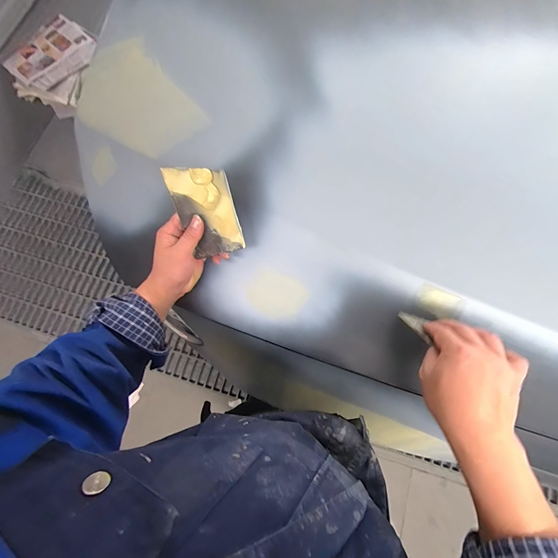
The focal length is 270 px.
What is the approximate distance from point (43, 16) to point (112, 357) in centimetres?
151.3

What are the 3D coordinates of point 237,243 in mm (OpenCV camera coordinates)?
(-57, -50, 381)

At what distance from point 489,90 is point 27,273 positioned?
182.1 cm

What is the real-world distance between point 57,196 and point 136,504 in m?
1.719

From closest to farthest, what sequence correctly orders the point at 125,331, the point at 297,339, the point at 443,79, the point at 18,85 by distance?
1. the point at 125,331
2. the point at 297,339
3. the point at 443,79
4. the point at 18,85

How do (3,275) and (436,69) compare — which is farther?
(3,275)

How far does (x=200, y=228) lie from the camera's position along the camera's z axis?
14.07 inches

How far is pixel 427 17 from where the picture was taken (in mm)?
436

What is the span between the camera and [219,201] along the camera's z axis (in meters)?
0.352

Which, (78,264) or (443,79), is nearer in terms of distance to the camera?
(443,79)

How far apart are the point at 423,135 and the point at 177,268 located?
17.65 inches

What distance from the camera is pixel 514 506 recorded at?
0.215 metres

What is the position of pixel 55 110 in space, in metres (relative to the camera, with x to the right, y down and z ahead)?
(-1.068, -0.804, 1.310)

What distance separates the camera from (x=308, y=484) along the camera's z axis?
23.3 cm

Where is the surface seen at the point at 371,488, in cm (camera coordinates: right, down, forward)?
(12.8, 29.0, 37.9)

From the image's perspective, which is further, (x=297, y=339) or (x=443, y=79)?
(x=443, y=79)

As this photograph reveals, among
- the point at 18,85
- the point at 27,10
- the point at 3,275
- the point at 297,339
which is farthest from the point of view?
the point at 3,275

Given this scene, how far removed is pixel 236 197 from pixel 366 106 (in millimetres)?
261

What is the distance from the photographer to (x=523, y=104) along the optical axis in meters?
0.435

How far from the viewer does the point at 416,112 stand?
1.481 feet

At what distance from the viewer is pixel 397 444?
20.51 inches

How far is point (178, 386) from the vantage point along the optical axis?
4.179 feet

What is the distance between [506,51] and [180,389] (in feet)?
4.765
